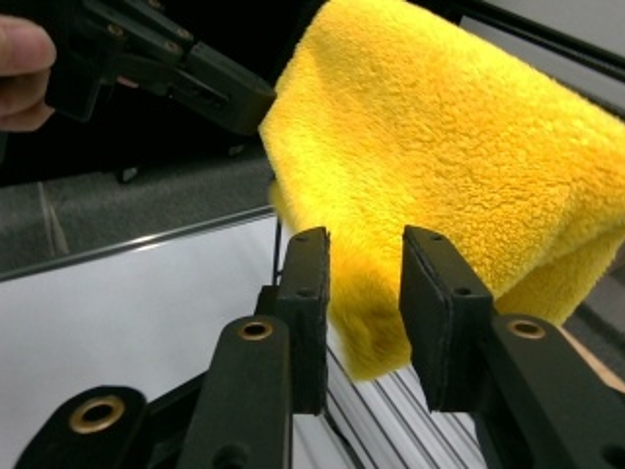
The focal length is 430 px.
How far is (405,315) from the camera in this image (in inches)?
3.88

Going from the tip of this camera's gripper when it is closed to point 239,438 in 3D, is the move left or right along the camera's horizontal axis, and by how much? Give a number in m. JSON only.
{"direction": "left", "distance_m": 0.022}

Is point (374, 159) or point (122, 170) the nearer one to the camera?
point (374, 159)

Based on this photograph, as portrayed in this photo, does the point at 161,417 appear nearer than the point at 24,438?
Yes

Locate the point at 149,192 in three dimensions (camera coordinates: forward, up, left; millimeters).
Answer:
(1520, 148, 574)

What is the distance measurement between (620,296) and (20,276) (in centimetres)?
159.6

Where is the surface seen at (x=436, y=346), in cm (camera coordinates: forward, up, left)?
(7.8, -2.1, -2.3)

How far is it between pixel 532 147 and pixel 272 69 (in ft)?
4.863

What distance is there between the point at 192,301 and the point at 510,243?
1.078ft

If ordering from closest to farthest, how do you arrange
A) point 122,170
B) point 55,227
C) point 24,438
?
point 24,438 → point 55,227 → point 122,170

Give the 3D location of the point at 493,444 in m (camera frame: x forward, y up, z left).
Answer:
(0.066, -0.033, -0.029)

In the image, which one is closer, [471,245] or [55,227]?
[471,245]

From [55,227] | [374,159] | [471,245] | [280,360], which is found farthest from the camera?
[55,227]

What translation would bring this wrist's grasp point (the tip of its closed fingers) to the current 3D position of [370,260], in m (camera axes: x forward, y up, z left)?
(0.031, -0.002, -0.006)

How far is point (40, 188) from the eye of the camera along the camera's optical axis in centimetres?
144.0

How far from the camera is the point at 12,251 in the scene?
4.088 ft

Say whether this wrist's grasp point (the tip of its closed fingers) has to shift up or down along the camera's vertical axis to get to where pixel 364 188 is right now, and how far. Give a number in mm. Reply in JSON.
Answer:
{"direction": "up", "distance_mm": 23}

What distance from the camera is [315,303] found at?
7.4 cm

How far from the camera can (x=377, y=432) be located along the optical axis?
32.0cm

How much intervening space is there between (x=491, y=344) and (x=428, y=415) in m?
0.303

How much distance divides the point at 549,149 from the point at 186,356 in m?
0.315

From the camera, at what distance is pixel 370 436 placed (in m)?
0.318

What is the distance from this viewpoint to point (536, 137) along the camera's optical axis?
0.396ft

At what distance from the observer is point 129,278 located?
0.405m

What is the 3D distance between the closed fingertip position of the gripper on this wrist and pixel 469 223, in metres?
0.032

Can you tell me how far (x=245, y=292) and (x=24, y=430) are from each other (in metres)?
0.191

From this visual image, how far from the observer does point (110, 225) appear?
137.0 centimetres
